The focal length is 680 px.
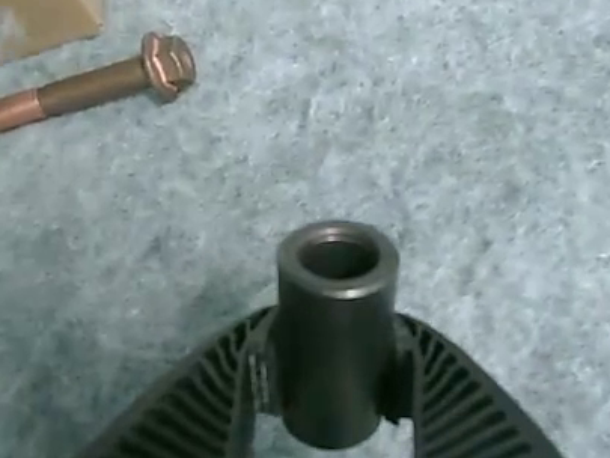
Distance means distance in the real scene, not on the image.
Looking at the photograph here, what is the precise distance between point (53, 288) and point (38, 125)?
0.06 meters

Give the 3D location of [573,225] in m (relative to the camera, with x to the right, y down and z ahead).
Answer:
(0.068, -0.001, 0.167)

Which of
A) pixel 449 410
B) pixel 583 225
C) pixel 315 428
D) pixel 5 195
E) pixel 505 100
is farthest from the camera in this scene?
pixel 5 195

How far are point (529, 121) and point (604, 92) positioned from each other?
23mm

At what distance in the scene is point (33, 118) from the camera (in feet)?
0.72

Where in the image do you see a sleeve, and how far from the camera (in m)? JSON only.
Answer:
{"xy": [335, 290], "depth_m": 0.104}

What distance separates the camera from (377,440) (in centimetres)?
16.0

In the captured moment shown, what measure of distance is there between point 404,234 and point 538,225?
3.5cm

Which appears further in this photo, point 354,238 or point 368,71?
point 368,71

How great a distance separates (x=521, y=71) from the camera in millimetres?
190

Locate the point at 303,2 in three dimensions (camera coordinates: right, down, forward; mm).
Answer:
(-1, -74, 219)

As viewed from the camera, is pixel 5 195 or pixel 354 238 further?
pixel 5 195

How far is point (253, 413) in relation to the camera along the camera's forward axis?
112 millimetres

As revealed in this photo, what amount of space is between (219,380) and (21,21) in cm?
16.4

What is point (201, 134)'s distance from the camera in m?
0.21

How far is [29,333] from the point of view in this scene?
0.19 meters

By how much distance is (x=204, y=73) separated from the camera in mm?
217

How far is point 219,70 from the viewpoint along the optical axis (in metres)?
0.22
